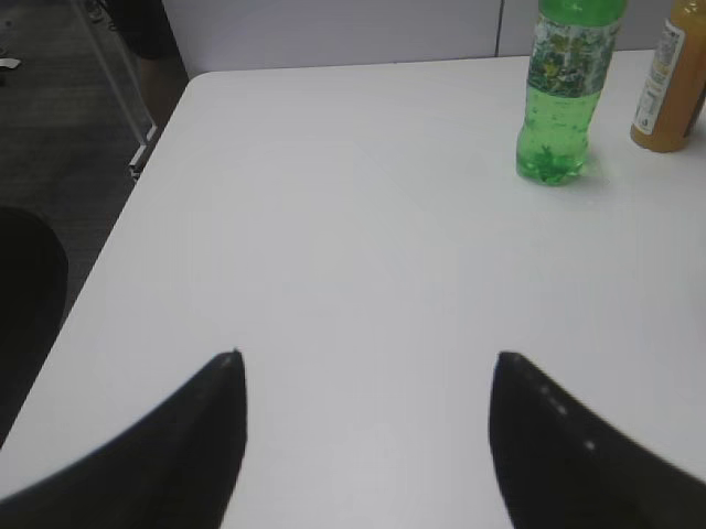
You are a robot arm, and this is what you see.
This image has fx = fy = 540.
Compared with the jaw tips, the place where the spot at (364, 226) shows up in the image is higher.
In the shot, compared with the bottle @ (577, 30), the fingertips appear lower.
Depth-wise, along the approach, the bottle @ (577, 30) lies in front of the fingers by 29.2cm.
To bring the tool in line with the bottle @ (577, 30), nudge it right.
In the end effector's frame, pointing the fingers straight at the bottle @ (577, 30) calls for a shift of 14.4cm right and 8.2cm up.
